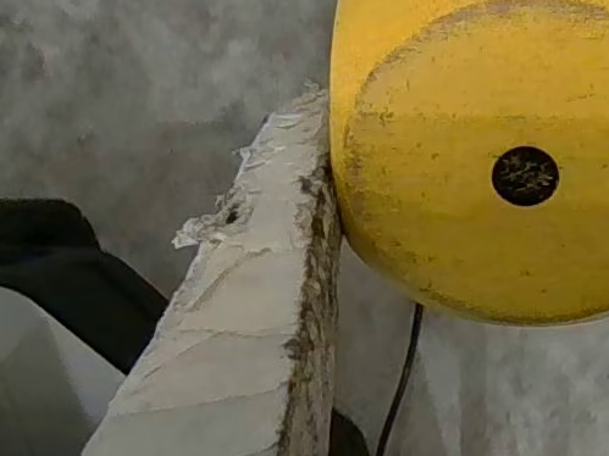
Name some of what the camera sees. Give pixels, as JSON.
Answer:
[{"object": "yellow die", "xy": [530, 117]}]

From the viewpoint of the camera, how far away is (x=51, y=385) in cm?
38.4

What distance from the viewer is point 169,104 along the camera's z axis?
615 millimetres

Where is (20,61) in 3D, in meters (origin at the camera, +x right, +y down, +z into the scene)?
(-0.212, -0.128, 0.636)

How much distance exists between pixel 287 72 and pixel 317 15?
48mm

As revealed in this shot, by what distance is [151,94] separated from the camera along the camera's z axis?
0.616m

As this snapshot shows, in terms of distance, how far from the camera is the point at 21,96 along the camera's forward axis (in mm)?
641

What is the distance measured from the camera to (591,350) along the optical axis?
571 mm

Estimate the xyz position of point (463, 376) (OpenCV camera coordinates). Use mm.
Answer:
(122, 114, 598)

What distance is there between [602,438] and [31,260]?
1.393 ft

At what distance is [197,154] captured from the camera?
616 mm

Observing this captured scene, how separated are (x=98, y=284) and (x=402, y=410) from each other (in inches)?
11.38

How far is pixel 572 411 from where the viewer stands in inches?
22.99

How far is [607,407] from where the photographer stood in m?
0.578
